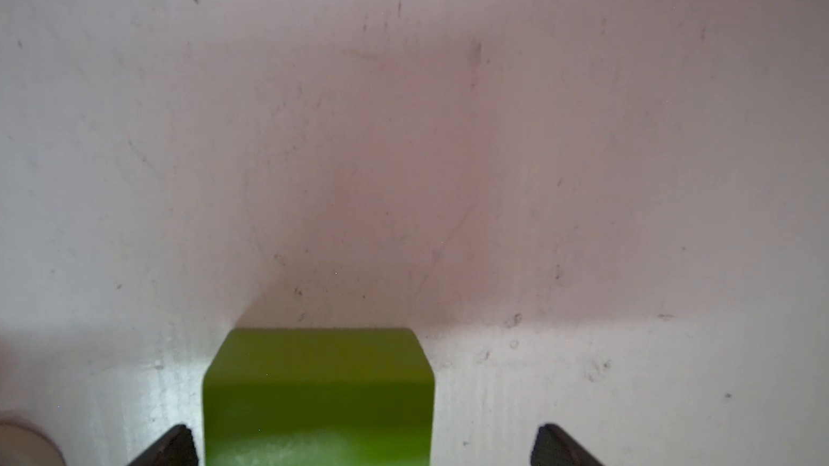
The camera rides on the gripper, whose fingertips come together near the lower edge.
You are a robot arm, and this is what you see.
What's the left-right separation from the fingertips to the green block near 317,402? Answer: 0.6 in to the left
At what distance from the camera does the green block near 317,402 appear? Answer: 3.8 in
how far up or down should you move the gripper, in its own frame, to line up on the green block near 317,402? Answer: 0.4 in up
